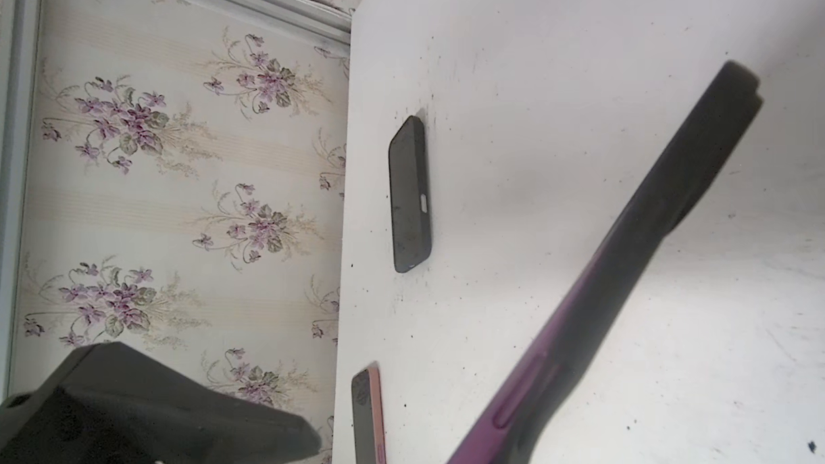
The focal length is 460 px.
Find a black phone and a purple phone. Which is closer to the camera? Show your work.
Black phone: pixel (411, 204), depth ≈ 47.9 cm
Purple phone: pixel (536, 399), depth ≈ 9.2 cm
Compare the depths: 9.2 < 47.9
Closer to the camera: purple phone
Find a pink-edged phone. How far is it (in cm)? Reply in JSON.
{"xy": [365, 385], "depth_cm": 55.6}
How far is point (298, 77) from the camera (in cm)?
74.2
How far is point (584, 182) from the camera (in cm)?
28.8
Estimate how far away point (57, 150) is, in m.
0.578
